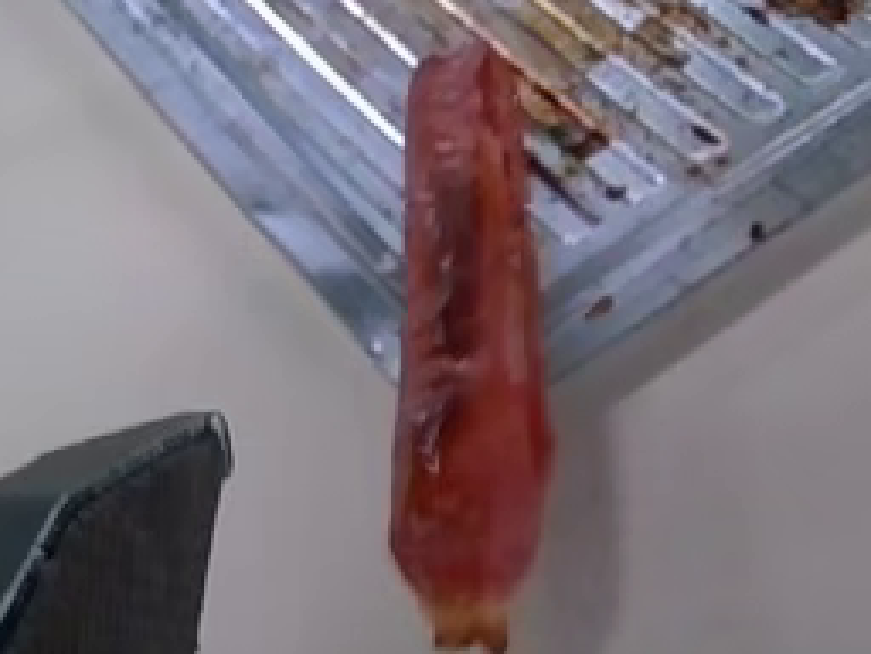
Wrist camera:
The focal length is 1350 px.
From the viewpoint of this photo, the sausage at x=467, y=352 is 0.165 metres away.
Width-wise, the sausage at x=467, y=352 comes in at 0.018 metres.
